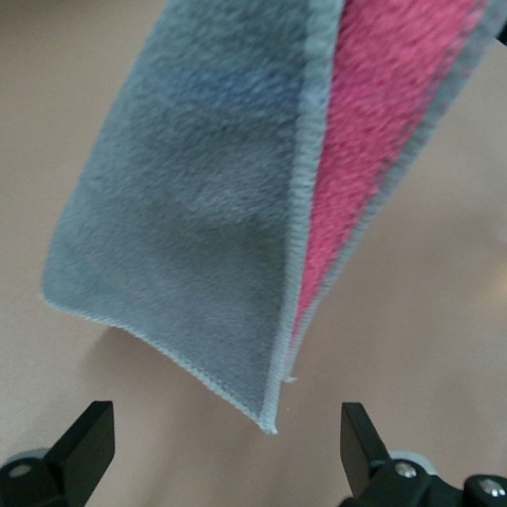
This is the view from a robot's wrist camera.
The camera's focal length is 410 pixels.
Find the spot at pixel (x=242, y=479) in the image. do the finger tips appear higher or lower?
Higher

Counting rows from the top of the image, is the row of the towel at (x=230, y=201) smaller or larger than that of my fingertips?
Smaller

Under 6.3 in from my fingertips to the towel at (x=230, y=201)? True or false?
True

